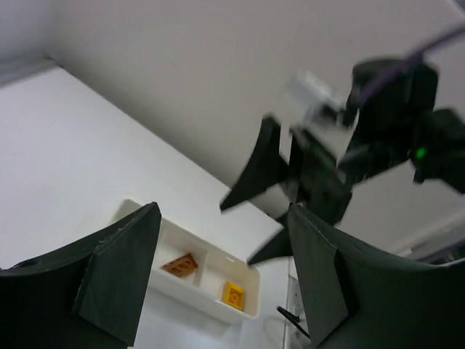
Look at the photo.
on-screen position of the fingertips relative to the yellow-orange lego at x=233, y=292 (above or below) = above
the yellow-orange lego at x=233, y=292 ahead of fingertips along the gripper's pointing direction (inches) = 3
